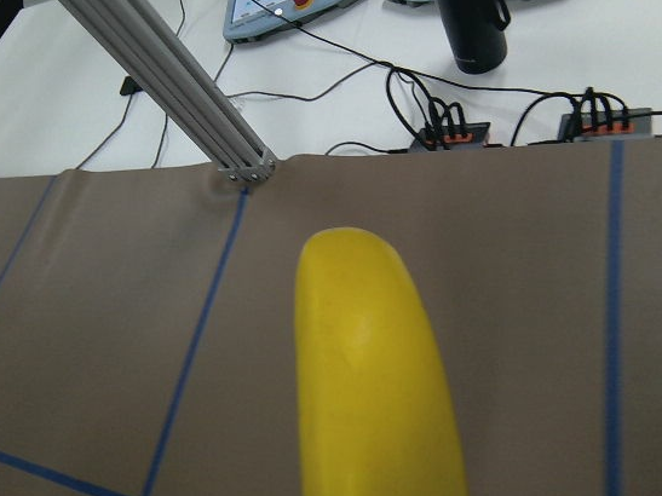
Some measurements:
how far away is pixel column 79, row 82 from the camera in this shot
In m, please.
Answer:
Roughly 1.249 m
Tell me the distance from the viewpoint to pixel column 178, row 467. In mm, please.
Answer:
Roughly 529 mm
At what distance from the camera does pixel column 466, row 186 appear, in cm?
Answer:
Roughly 54.6 cm
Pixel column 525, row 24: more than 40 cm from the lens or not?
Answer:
Yes
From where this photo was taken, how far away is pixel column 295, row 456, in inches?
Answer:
Roughly 19.1 in
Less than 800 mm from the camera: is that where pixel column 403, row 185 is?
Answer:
Yes
